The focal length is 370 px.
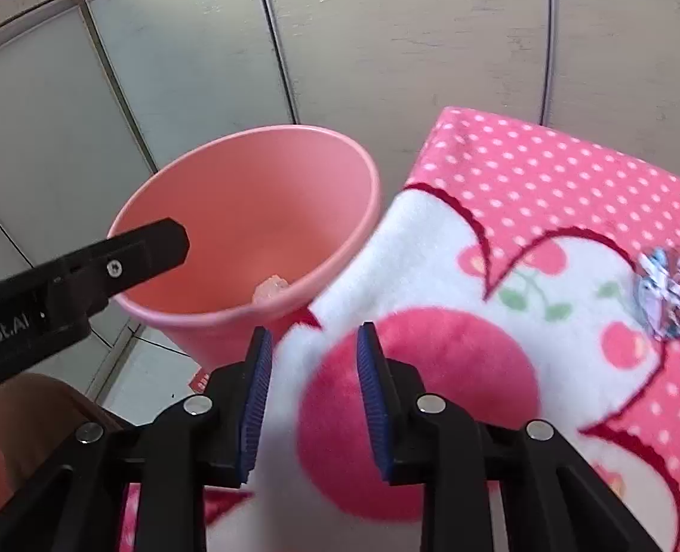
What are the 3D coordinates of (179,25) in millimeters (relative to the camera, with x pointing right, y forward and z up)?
(-256, 450, 402)

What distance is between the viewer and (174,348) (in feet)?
2.432

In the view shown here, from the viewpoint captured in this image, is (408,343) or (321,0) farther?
(321,0)

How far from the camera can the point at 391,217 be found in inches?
8.70

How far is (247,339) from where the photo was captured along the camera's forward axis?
202mm

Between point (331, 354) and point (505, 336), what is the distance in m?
0.086

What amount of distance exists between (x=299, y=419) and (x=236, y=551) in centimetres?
6.8

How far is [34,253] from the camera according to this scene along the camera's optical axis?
1.562 ft

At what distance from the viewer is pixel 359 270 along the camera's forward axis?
0.652 ft

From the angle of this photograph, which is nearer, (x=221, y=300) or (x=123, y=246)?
(x=123, y=246)

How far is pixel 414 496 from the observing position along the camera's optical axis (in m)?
0.129

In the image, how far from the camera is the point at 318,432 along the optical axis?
15.0 cm

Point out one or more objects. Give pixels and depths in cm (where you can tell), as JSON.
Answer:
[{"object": "crumpled foil wrapper", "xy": [676, 293]}, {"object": "pink blanket", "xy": [521, 230], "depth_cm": 20.8}, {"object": "pink bin", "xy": [252, 218], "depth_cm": 38.8}]

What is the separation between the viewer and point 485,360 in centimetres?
16.3

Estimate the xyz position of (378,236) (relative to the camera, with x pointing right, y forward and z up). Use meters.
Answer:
(0.023, 0.212, 0.023)

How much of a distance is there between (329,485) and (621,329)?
0.167 m

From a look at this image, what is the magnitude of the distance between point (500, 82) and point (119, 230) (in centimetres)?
49.1

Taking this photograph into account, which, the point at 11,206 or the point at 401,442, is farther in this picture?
the point at 11,206
